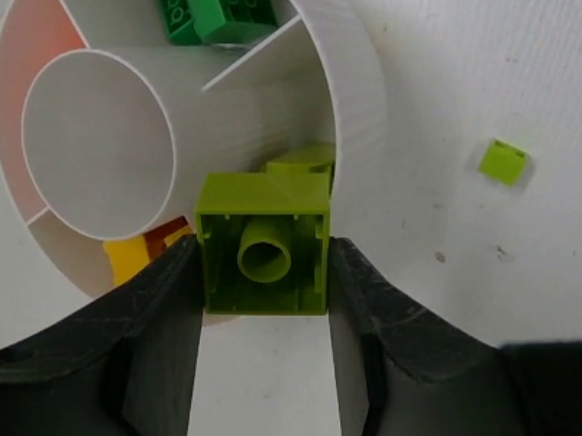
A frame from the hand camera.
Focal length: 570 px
Query: Given 10 cm, is pixel x=572, y=145 nearer the camera than that?
Result: no
Query: Estimate the real-world distance between pixel x=35, y=87 and pixel x=100, y=138.
Result: 3 cm
Query: Between pixel x=157, y=391 and pixel x=103, y=61, how far is it?
Result: 12 cm
Query: delta depth pixel x=35, y=87 vs pixel x=157, y=391?
Result: 9 cm
Query: Along the viewing direction, how far away is pixel x=455, y=270?
Result: 26 cm
Query: Please compute the straight-line distance between pixel x=455, y=270 and pixel x=572, y=145.
Result: 7 cm
